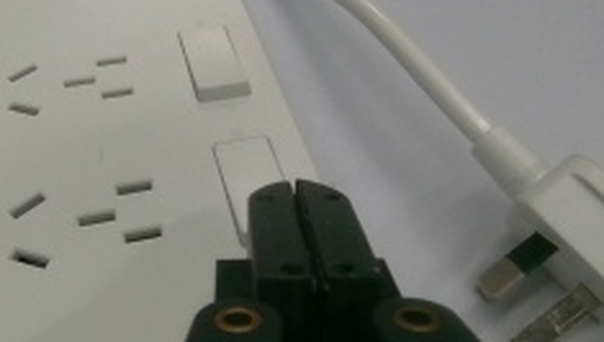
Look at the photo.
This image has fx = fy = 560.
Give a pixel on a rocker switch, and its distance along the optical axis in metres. (x=250, y=165), 0.129 m
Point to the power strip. (x=80, y=150)
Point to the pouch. Not visible
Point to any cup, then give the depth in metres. Not in the image
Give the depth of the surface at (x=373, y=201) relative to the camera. 0.158 m
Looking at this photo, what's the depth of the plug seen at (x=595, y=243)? 0.118 m
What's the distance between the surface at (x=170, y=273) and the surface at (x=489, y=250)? 0.087 m
